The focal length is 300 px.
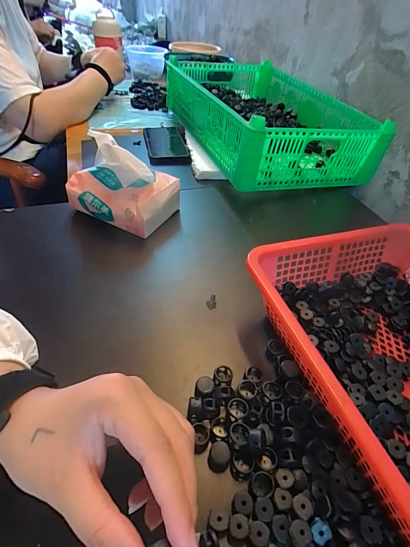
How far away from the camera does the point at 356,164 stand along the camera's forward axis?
0.549m

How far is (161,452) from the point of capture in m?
0.149

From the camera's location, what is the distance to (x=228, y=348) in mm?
303

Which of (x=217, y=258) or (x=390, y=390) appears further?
(x=217, y=258)

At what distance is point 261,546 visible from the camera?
0.626 feet

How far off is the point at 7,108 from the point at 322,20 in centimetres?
72.1

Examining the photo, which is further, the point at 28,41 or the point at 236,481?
the point at 28,41

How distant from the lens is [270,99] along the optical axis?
82.4 centimetres

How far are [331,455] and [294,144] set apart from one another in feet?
1.397

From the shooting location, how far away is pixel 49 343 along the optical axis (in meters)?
0.298

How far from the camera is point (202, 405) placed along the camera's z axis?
9.70 inches

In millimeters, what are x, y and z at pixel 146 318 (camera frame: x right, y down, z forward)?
(-63, 49, 325)

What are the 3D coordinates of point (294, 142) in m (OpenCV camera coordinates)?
(0.141, -0.205, 0.475)

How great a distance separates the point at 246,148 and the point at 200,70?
1.509ft

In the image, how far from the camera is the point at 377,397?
10.01 inches

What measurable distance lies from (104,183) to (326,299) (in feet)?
1.080

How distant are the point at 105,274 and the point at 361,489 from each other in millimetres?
321

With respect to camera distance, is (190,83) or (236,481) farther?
(190,83)

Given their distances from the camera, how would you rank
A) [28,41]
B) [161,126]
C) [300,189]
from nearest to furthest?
[300,189] → [161,126] → [28,41]

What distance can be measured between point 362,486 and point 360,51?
29.50 inches

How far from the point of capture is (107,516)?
0.142 metres

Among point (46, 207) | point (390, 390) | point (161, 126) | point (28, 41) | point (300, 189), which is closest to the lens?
point (390, 390)

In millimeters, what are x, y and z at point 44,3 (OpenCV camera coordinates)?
(-982, -1655, 1853)
